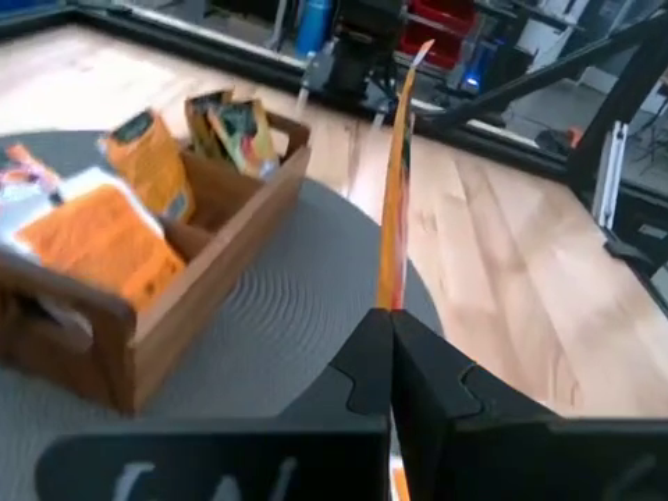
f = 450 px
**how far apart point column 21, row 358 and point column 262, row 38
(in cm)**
approximately 388.6 centimetres

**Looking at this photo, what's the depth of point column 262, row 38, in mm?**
approximately 3642 millimetres

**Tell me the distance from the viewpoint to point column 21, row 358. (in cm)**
approximately 20.1 centimetres

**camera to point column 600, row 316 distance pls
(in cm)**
approximately 39.4 centimetres

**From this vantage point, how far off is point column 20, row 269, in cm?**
approximately 17.5 centimetres

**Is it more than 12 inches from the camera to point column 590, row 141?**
yes

